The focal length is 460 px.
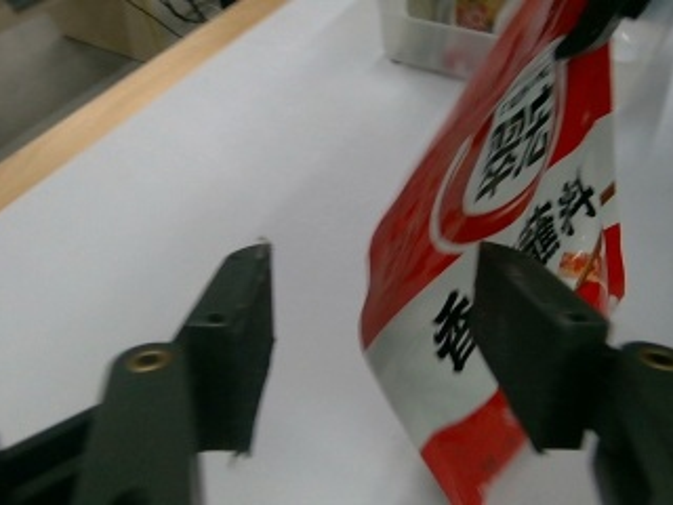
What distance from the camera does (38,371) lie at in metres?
0.262

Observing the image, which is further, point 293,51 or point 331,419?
point 293,51

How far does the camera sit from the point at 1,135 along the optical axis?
55.67 inches

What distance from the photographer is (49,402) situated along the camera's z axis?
0.250 meters

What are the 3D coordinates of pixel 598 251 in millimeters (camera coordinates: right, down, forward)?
(122, 0, 214)

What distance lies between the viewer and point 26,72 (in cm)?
163.8

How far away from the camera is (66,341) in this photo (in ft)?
0.894

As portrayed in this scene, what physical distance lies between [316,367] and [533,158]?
155mm

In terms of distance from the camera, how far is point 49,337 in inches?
10.83

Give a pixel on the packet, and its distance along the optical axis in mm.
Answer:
(514,179), 162 mm

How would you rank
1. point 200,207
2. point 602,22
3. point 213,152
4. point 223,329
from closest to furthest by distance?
point 223,329
point 602,22
point 200,207
point 213,152

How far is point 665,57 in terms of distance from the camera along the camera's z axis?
15.98 inches

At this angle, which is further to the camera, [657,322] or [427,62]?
[427,62]

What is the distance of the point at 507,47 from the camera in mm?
135

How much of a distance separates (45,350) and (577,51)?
30.8 centimetres

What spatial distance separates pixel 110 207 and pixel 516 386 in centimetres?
33.2

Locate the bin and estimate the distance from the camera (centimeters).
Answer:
(430,36), 39.1 centimeters

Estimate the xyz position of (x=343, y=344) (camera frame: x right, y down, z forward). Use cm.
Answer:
(0.4, 5.2, 26.1)

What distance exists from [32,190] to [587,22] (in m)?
0.386
